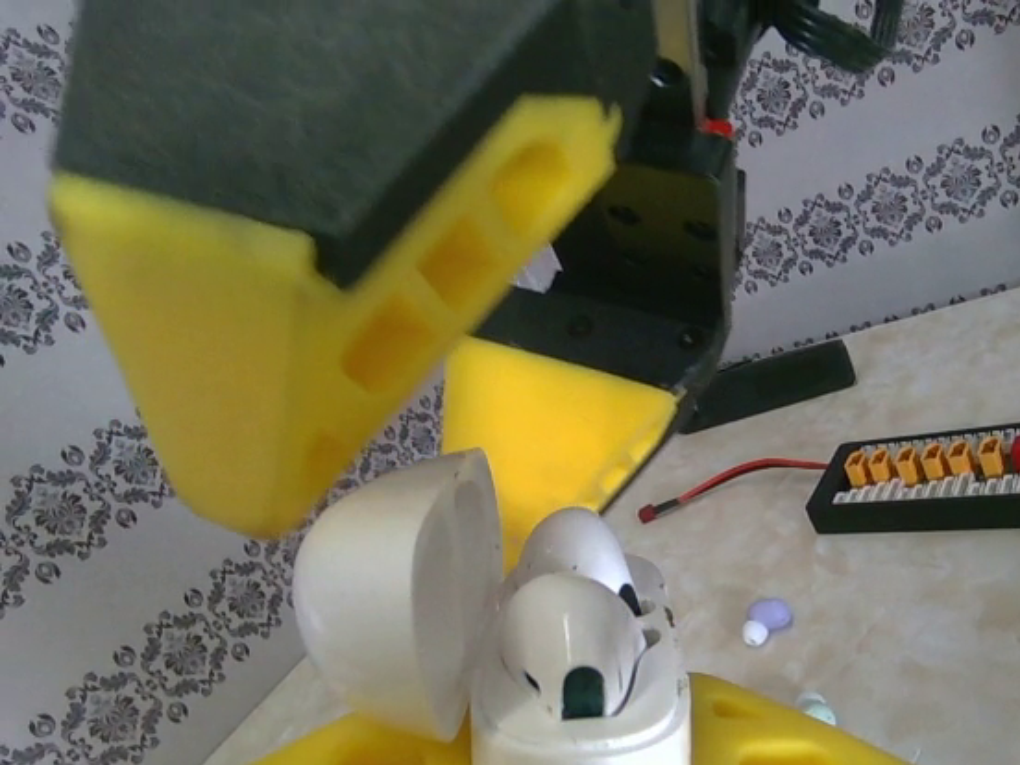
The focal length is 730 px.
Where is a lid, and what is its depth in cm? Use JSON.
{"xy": [396, 581], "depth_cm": 6.3}
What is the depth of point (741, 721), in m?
0.073
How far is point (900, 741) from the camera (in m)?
0.274
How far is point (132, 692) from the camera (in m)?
0.505
